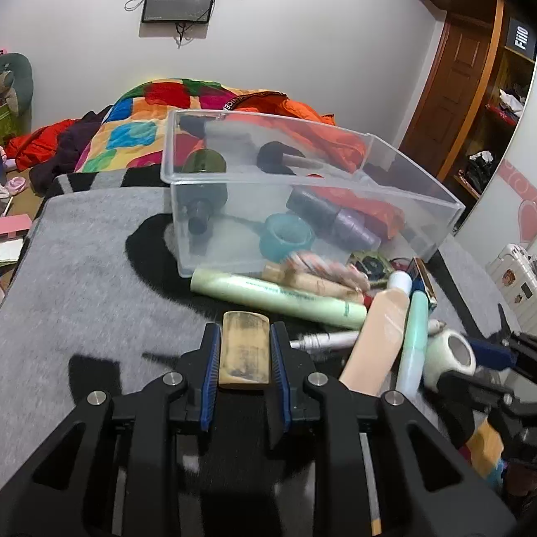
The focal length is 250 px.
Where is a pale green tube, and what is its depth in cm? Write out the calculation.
Location: (233, 288)
Edges: (275, 312), (281, 286)
Apparent size = √((281 − 275)² + (312 − 286)²) = 27 px
Actual size ≈ 1.5 cm
Distance = focal length × actual size ÷ apparent size = 250 × 1.5 ÷ 27 = 13.9 cm
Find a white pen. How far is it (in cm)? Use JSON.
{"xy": [339, 340], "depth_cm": 13.5}
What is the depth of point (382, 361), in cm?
11.8
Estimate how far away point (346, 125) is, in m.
1.804
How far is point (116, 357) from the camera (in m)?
0.113
